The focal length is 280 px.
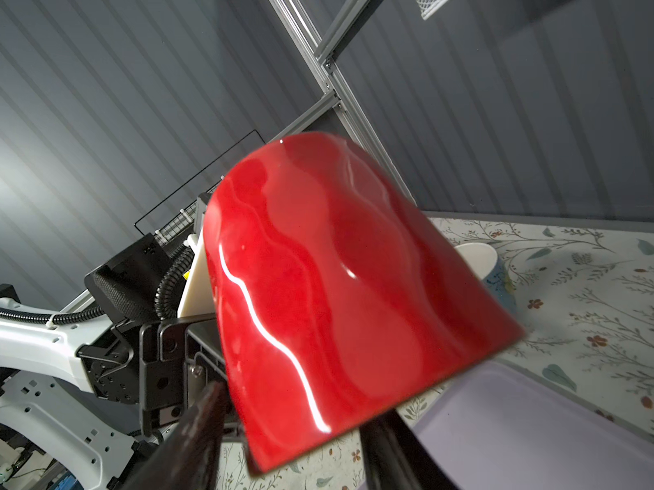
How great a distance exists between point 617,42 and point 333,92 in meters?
0.516

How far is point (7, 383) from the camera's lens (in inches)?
12.00

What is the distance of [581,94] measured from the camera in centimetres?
38.6

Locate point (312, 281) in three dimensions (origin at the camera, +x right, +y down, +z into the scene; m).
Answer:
(-0.004, 0.008, 0.067)

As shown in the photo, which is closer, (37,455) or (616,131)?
(616,131)

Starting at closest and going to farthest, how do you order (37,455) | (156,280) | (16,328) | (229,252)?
(229,252) < (156,280) < (16,328) < (37,455)

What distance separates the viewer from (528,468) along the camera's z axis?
27.8cm

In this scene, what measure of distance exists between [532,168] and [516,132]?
0.066m

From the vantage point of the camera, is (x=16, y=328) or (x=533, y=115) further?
(x=533, y=115)

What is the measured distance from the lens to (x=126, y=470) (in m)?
0.375

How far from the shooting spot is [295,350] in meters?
0.063

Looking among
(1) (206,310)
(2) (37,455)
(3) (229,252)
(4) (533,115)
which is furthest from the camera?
(2) (37,455)

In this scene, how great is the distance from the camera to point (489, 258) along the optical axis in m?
0.355

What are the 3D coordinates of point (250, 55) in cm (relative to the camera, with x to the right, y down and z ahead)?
(-19.1, -43.9, 65.5)

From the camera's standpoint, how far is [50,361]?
0.250 m

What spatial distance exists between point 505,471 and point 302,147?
1.126ft

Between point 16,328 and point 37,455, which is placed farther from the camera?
point 37,455

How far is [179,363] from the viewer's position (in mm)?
169

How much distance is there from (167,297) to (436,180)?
661 millimetres

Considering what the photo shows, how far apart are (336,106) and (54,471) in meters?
1.444

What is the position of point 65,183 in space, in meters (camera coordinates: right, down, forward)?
(-0.595, -0.131, 0.552)

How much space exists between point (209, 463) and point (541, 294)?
1.488 feet

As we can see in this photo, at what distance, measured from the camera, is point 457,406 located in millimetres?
351
